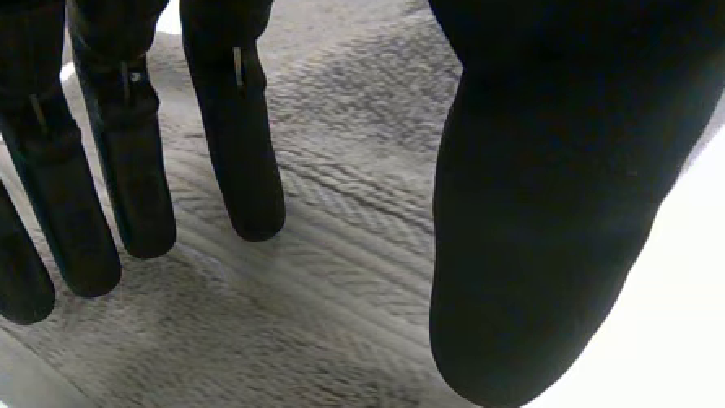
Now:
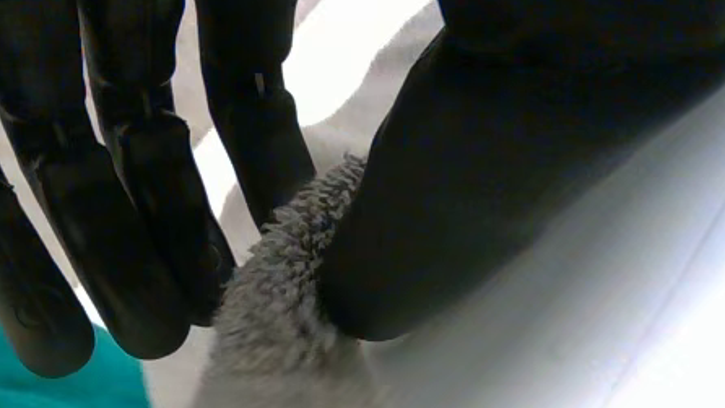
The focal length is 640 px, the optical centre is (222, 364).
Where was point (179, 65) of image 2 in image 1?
out of view
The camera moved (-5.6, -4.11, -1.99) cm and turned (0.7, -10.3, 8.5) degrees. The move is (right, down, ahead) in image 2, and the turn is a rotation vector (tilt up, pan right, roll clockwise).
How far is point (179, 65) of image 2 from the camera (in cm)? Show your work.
In image 1: out of view, so can't triangulate
Depth by eye ≈ 67.4 cm
